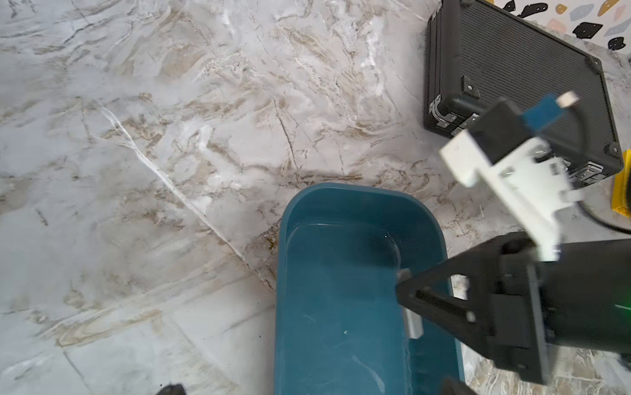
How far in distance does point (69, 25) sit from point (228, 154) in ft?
0.672

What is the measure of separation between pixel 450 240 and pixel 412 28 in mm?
318

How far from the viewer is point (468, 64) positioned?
395mm

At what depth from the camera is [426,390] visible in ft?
0.893

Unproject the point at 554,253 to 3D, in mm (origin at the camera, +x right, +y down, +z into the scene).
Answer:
(132, 29, 161)

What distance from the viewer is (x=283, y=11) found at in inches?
16.40

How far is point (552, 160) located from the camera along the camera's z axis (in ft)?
0.577

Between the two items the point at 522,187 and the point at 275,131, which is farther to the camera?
the point at 275,131

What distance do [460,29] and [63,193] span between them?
49.0 centimetres

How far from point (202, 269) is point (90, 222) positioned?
0.103 meters

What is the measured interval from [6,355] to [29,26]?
29.2 centimetres

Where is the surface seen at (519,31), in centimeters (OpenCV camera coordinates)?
(30.1, -22.6, 45.9)

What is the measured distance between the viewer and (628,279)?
0.449 feet

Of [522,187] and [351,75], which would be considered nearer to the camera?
[522,187]

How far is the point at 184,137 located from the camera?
1.029ft

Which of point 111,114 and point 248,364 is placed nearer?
point 248,364

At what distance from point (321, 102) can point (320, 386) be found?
30.1 centimetres

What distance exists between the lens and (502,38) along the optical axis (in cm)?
43.8

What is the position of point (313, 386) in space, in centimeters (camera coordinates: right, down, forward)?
(-0.2, 16.4, 25.7)

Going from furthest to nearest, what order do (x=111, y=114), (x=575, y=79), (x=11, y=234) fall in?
(x=575, y=79) → (x=111, y=114) → (x=11, y=234)

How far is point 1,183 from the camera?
0.252 metres

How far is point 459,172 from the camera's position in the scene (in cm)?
19.4

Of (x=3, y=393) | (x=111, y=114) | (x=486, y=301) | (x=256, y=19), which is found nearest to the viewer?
(x=486, y=301)
